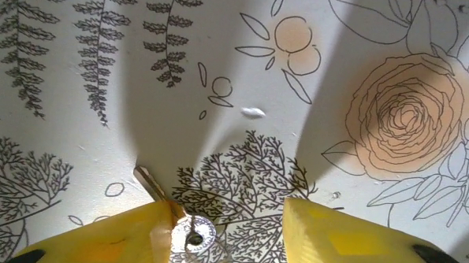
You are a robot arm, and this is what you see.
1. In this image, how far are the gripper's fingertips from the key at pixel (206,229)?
1.0 centimetres
